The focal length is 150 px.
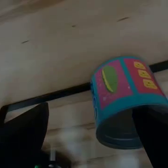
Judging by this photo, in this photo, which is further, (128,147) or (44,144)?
(44,144)

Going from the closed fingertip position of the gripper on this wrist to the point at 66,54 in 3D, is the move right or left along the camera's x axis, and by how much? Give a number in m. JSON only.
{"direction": "left", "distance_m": 0.022}

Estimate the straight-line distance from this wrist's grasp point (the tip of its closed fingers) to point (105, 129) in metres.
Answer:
0.02

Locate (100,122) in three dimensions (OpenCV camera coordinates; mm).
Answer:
(12, 28, 109)

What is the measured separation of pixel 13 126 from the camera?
6.7cm

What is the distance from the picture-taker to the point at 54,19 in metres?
0.11

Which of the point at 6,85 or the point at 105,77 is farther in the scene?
the point at 6,85

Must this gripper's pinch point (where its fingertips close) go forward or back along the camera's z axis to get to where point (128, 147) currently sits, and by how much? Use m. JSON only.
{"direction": "forward", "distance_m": 0.022}

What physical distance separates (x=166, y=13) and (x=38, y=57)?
105 millimetres

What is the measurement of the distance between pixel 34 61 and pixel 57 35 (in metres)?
0.03

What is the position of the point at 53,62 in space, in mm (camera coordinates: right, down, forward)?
(-27, -19, 135)

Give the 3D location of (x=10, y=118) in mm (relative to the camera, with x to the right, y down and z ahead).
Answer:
(-98, 45, 196)

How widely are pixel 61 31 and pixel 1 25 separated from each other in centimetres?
4.3

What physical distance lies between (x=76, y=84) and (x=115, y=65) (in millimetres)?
49

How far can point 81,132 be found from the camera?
241 mm

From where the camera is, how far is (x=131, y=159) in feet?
1.22

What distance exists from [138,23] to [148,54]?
34mm

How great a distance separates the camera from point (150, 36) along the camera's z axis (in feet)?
0.40

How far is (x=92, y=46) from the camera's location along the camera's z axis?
0.13 metres

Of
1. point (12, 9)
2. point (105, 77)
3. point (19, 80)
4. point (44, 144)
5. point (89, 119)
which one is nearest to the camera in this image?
point (12, 9)

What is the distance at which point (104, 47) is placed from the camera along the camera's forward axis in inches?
5.01

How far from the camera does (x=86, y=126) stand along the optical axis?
226 mm

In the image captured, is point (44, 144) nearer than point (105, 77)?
No

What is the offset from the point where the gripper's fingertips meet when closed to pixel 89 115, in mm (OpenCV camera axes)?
(0, 23, 96)

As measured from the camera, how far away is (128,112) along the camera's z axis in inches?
4.18

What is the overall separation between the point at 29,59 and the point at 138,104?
9.6 centimetres

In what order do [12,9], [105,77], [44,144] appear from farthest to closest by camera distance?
[44,144] > [105,77] > [12,9]
